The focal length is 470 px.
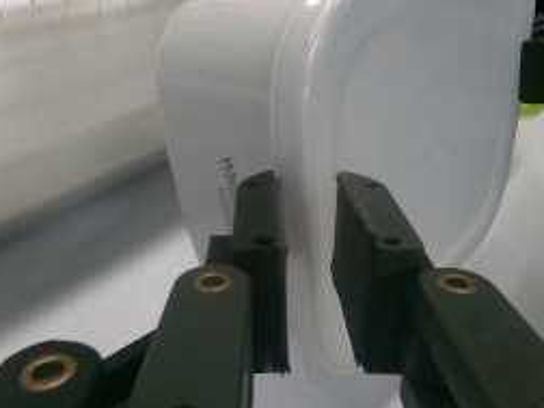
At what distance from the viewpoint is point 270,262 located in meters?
0.080

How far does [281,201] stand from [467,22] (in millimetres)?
95

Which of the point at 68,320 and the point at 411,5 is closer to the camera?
the point at 411,5

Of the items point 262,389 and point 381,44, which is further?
point 262,389

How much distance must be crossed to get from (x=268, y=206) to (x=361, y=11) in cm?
5.4

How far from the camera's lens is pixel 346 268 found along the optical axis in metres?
0.095

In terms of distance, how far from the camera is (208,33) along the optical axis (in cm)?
13.4

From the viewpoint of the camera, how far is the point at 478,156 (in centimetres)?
18.7

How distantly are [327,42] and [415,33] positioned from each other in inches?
1.91

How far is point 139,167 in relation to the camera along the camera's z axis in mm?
260

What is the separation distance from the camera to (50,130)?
9.99 inches

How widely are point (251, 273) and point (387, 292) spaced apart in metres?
0.024

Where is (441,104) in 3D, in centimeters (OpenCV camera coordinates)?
(5.9, -3.5, 16.5)

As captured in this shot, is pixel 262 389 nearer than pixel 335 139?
No

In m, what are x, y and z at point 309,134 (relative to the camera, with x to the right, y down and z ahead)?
(0.009, -0.016, 0.107)

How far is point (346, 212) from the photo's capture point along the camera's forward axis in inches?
3.90

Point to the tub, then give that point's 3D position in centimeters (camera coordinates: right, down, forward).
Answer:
(402,106), at (4.2, -3.1, 15.2)

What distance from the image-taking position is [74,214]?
242 millimetres
